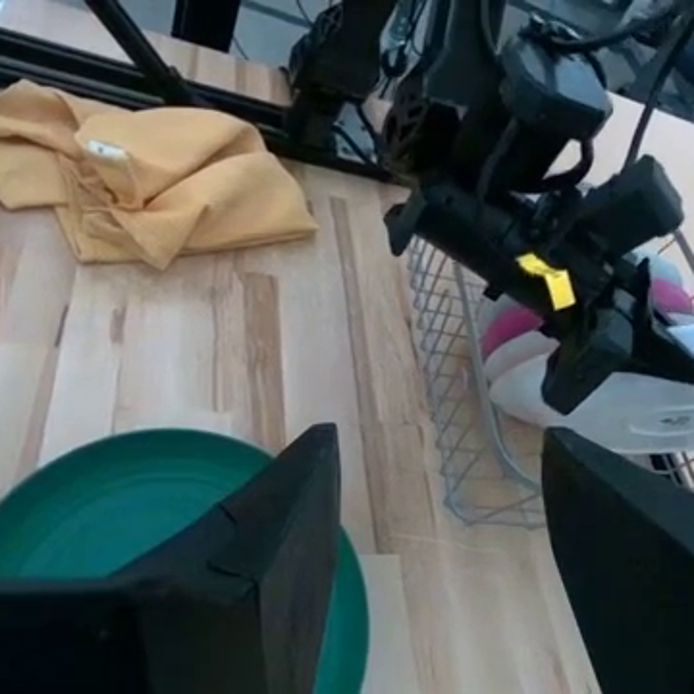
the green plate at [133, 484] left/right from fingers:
0.192 m left.
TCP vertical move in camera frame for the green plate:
Down.
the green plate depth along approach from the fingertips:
0.278 m.
